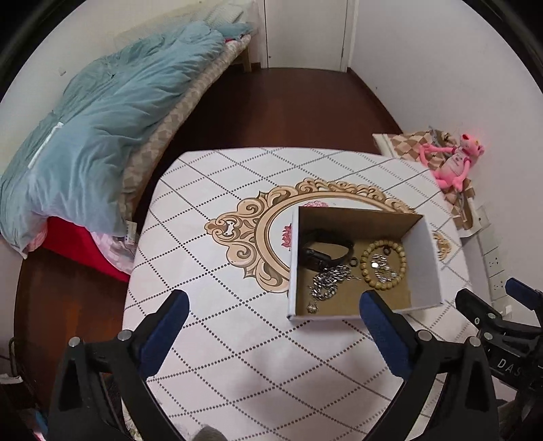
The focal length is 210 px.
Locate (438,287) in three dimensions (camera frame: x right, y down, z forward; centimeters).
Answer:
(19.5, 6.7, 18.1)

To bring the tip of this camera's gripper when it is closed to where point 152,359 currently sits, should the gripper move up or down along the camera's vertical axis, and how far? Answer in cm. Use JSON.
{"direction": "down", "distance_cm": 1.9}

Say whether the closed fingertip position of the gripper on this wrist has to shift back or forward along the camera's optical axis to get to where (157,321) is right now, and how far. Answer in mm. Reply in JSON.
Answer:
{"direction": "back", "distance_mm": 53}

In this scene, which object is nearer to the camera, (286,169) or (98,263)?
(286,169)

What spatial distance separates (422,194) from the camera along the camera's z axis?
1.079 ft

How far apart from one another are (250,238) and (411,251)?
0.775 feet

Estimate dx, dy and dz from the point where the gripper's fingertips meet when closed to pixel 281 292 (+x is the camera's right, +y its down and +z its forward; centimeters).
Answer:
(1.1, 4.5, 12.8)

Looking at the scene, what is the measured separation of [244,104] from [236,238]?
1.396 metres

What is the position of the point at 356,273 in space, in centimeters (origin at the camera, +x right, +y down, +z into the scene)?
(11.4, 5.9, 26.4)

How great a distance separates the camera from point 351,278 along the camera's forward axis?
26.1 centimetres

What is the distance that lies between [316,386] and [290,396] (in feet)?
0.110

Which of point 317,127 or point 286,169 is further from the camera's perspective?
point 317,127

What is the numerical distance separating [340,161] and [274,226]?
0.622 feet

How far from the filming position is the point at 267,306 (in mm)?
250

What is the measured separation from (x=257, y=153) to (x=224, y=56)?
995 millimetres

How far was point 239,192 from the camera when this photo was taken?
337mm

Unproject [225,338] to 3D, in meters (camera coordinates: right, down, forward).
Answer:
(-0.059, 0.134, 0.231)

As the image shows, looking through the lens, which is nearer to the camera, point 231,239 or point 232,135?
point 231,239

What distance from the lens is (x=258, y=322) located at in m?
0.241

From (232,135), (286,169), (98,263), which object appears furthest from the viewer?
(232,135)

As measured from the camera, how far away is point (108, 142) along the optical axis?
28.7 centimetres

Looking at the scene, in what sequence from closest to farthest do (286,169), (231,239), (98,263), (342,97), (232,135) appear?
(231,239), (286,169), (98,263), (232,135), (342,97)

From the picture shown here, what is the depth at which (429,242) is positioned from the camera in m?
0.211

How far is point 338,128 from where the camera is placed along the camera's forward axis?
45.37 inches

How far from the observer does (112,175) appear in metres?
0.303

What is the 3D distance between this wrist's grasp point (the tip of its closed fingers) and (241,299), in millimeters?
141

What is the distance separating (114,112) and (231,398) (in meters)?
0.570
